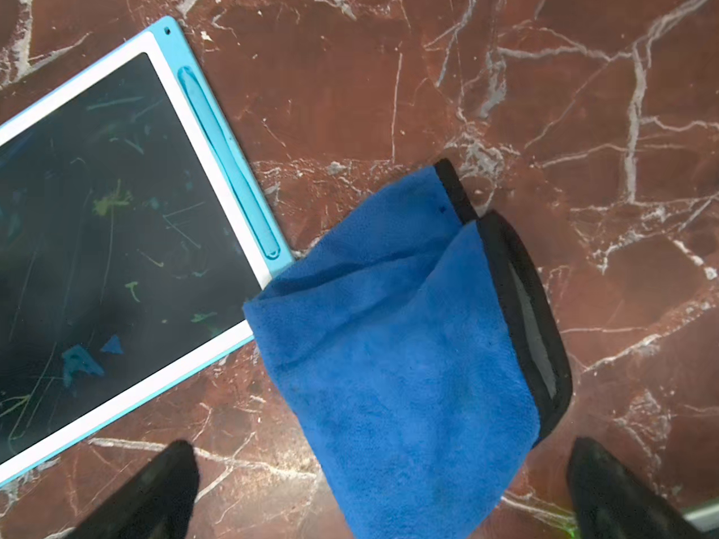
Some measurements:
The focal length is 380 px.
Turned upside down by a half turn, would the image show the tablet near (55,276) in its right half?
Yes.
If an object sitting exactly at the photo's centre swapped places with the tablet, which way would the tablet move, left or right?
Right.
